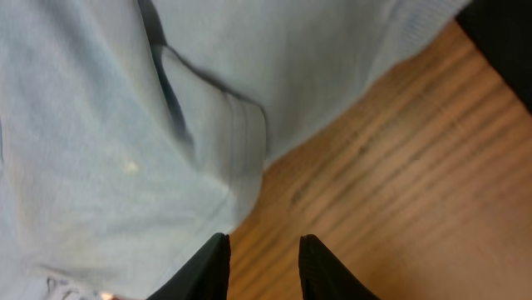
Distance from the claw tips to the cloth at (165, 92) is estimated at 8.6 centimetres.
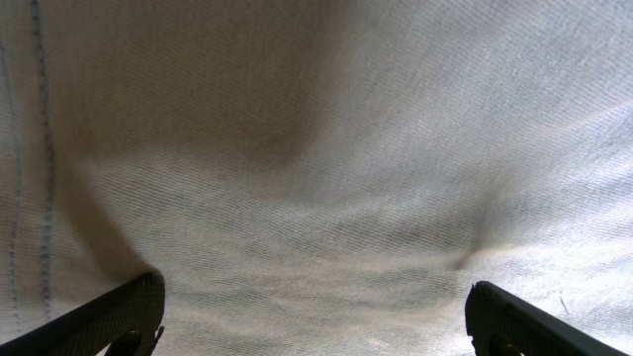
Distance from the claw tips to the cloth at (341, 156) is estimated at 4.2 centimetres.
